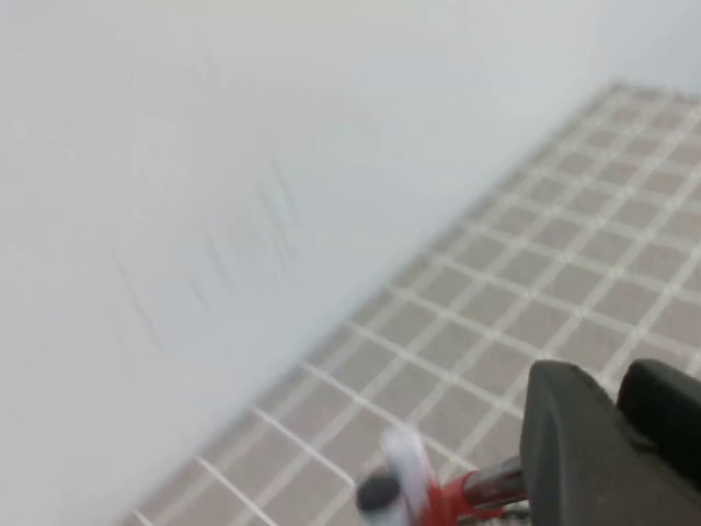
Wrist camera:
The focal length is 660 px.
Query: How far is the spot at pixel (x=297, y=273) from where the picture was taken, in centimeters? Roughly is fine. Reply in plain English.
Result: The spot at pixel (x=297, y=273) appears at a camera distance of 47 cm.
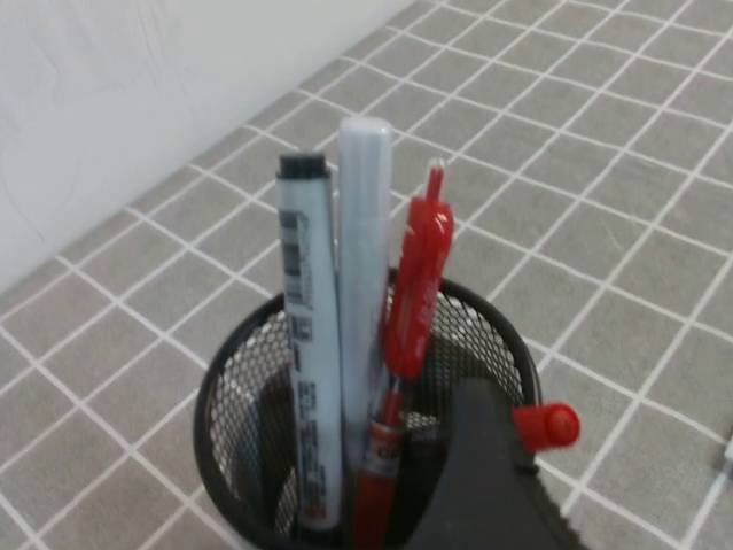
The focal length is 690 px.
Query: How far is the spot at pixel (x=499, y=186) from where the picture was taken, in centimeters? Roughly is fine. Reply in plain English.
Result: The spot at pixel (x=499, y=186) appears at a camera distance of 40 cm.
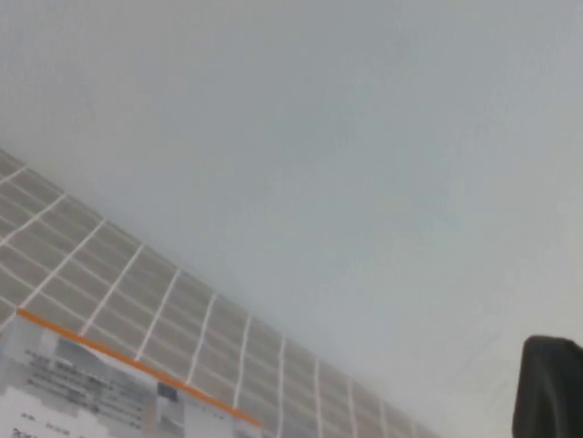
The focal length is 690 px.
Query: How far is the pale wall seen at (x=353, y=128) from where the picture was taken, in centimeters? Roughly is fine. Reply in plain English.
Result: The pale wall seen at (x=353, y=128) appears at a camera distance of 75 cm.
